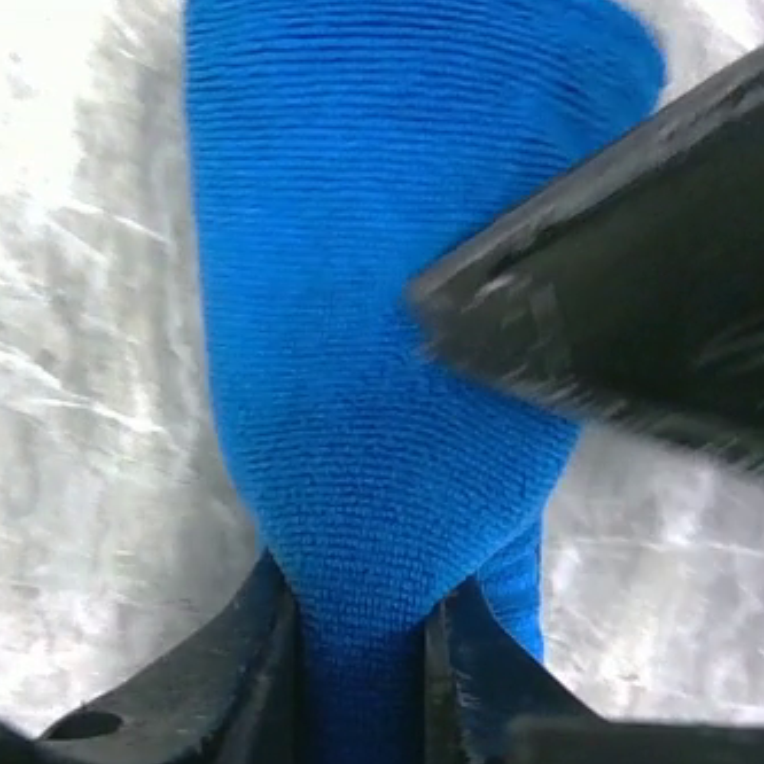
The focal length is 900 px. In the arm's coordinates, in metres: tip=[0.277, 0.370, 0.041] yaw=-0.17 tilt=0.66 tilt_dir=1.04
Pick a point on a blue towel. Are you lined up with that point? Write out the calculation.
Blue towel: at (391, 86)
Where the gripper would land if it went straight down: (337, 504)
Error right in the image ≈ -0.002 m
Error up in the image ≈ 0.071 m
Image right, in the arm's axes = (cos(yaw), sin(yaw)) = (cos(-0.17), sin(-0.17)) = (0.986, -0.169)
Image up, in the arm's axes = (-sin(yaw), cos(yaw)) = (0.169, 0.986)
Move = error right × image right + error up × image up = -0.002 × (0.986, -0.169) + 0.071 × (0.169, 0.986) = (0.010, 0.070) m
Goal = tip + move = (0.277, 0.370) + (0.010, 0.070) = (0.287, 0.440) m
Distance to move = √(0.010² + 0.070²) = 0.071 m
Lined up (within 0.02 m)? 0.071 ≥ 0.02, so no
